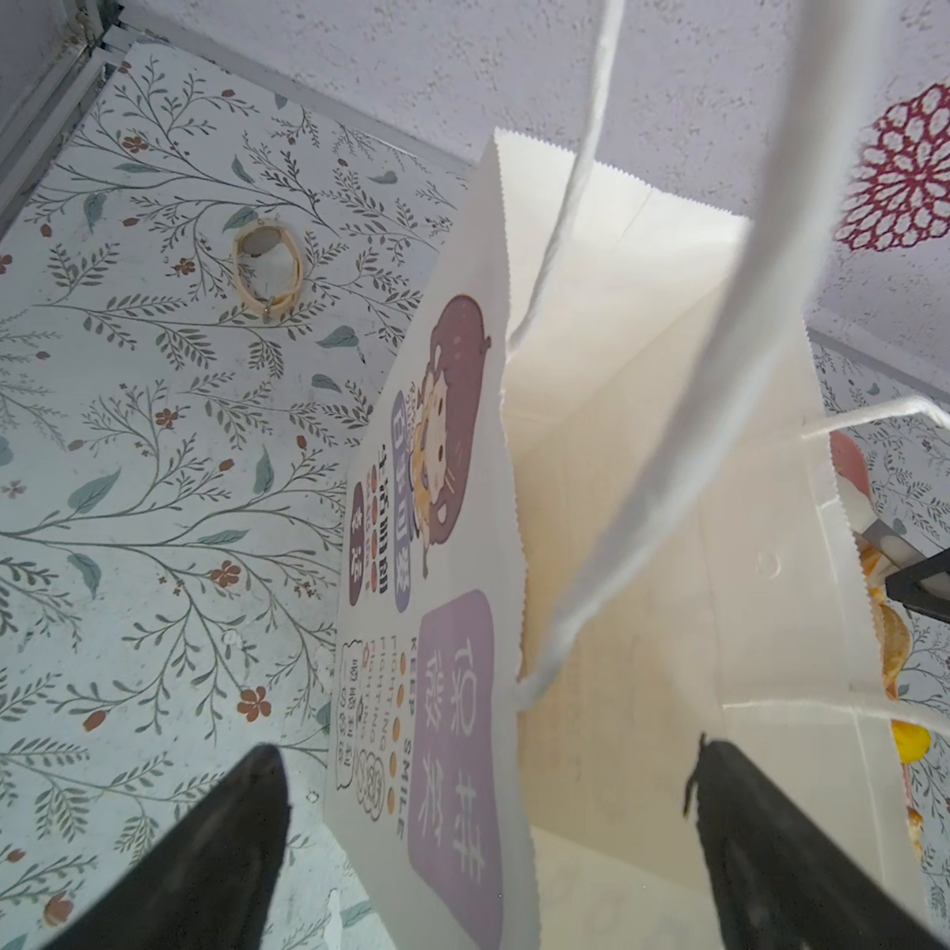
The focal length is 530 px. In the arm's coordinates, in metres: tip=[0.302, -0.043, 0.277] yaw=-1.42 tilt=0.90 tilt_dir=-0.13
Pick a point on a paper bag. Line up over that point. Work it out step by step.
Paper bag: pixel (435, 793)
Spot straight below the gripper: (432, 755)
Error right in the image ≈ 0.004 m
Error up in the image ≈ -0.010 m
Image right, in the arm's axes = (cos(yaw), sin(yaw)) = (cos(-1.42), sin(-1.42)) = (0.150, -0.989)
Image up, in the arm's axes = (-sin(yaw), cos(yaw)) = (0.989, 0.150)
Move = error right * image right + error up * image up = 0.004 * (0.150, -0.989) + (-0.010) * (0.989, 0.150) = (-0.009, -0.005) m
Target = tip + move = (0.302, -0.043) + (-0.009, -0.005) = (0.293, -0.048) m
Length of the move = sqrt((-0.009)^2 + (-0.005)^2) = 0.010 m
Lined up before the move (within 0.02 m)? 0.010 < 0.02, so yes
